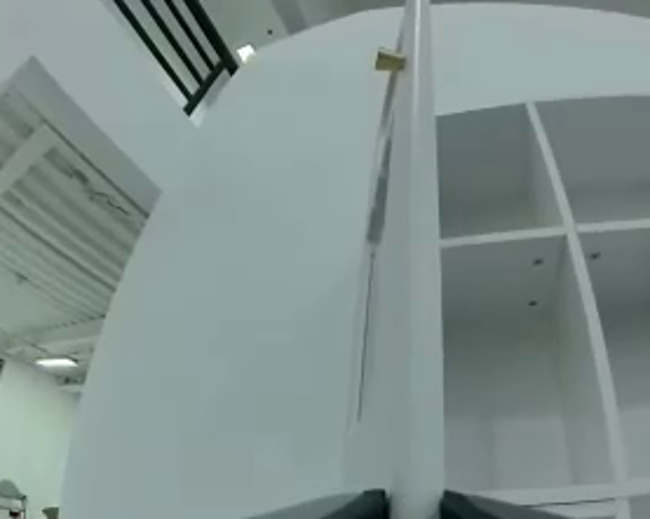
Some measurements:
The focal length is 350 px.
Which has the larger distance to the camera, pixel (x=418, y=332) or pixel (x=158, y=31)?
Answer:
Pixel (x=158, y=31).
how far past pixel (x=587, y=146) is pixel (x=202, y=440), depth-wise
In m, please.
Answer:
Approximately 0.176 meters.
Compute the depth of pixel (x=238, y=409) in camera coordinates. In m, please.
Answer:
Approximately 0.770 meters.
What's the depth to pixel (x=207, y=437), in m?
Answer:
Approximately 0.765 meters.
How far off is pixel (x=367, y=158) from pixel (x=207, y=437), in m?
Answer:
Approximately 0.885 meters.
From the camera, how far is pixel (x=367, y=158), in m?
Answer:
Approximately 1.094 meters.
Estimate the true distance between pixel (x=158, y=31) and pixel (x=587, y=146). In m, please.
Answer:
Approximately 2.411 meters.
